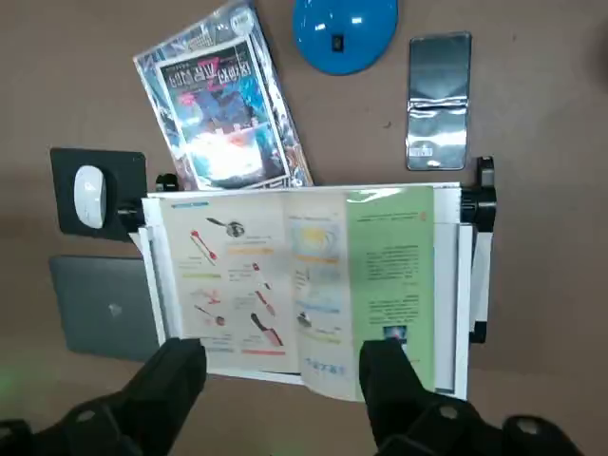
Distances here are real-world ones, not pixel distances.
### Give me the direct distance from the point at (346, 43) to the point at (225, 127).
Looks like 20.5 cm.

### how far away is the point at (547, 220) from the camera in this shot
Somewhere near 47.2 cm.

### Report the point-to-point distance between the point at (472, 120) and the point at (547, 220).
I'd say 16.3 cm.

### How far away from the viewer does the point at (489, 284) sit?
Somewhere near 51.0 cm.

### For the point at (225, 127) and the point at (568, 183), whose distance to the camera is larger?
It would be the point at (225, 127).

